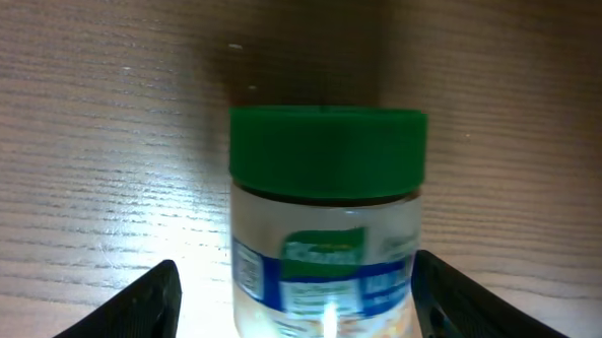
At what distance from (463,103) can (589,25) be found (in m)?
0.072

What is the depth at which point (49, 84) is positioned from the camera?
0.125m

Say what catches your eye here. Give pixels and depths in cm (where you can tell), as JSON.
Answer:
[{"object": "green lid", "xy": [328, 153], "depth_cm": 9.0}, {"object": "clear jar", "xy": [324, 258]}]

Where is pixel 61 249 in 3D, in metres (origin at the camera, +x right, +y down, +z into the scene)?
(-0.105, 0.035, 0.140)

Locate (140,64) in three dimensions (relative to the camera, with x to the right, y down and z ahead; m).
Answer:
(-0.065, -0.042, 0.130)

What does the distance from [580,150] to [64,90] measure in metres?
0.247

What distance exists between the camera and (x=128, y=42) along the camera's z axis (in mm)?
127

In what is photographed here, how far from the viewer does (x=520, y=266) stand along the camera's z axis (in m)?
0.187

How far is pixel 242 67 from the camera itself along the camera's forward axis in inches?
5.40

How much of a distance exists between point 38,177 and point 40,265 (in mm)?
40

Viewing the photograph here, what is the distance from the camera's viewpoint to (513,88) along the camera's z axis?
0.163 meters

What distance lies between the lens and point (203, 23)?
0.429ft

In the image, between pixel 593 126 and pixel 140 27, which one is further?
pixel 593 126

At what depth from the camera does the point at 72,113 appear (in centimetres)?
12.9

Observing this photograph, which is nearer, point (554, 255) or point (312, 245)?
point (312, 245)

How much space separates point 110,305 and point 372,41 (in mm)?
135

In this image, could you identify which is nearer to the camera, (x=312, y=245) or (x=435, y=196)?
(x=312, y=245)

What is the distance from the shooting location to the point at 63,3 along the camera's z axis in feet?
0.394
